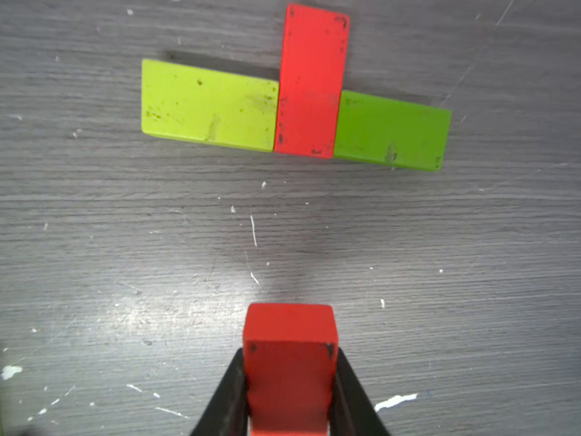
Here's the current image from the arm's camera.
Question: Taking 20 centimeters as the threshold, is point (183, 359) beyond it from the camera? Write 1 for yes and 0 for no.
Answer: 0

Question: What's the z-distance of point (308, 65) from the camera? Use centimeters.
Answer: 11.3

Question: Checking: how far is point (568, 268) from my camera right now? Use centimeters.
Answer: 16.1

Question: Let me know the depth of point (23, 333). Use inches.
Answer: 5.3

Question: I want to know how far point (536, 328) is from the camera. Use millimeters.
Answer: 167

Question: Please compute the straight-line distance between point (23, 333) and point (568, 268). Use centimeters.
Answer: 33.5

